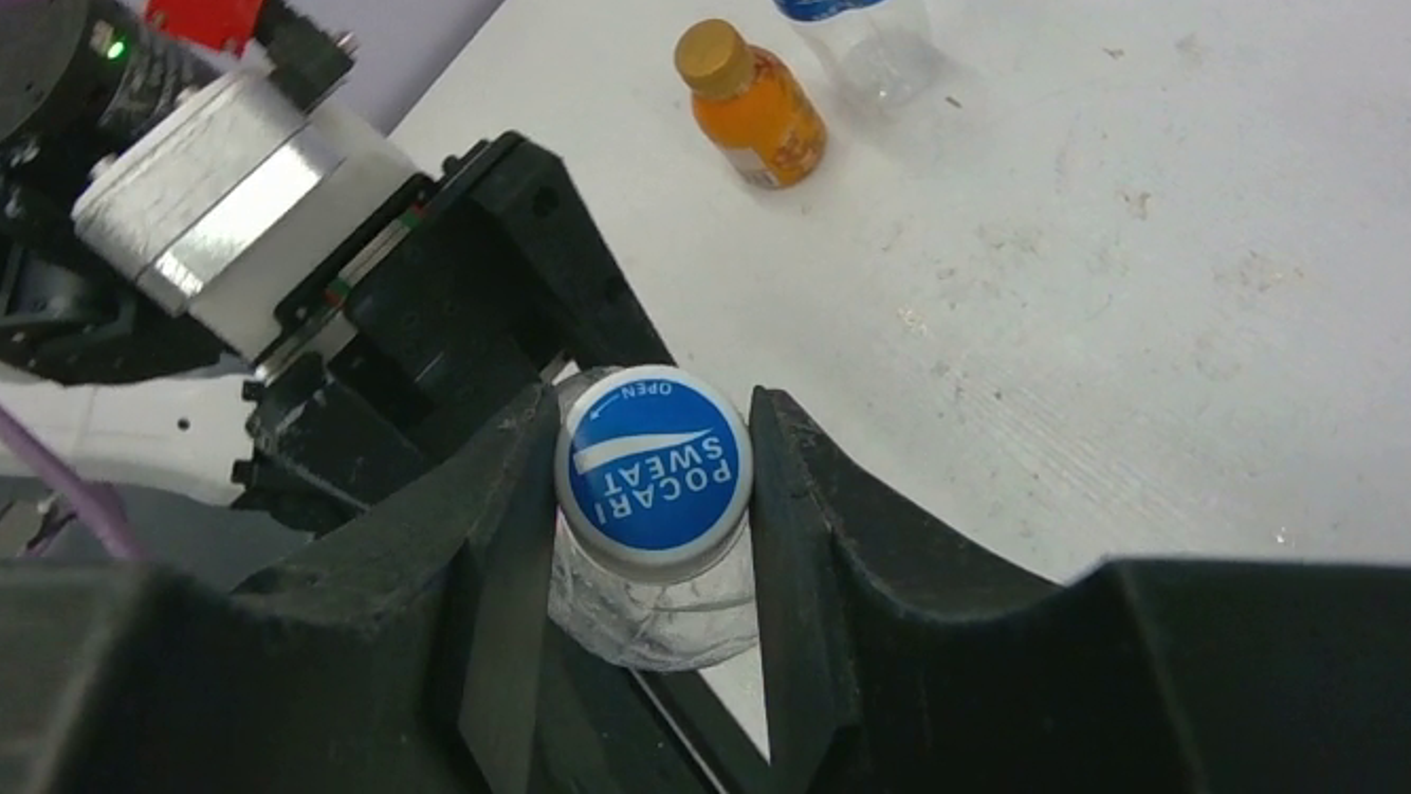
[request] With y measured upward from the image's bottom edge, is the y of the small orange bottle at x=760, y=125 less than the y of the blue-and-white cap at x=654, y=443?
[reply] no
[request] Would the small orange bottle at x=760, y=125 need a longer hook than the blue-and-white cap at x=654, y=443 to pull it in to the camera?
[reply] yes
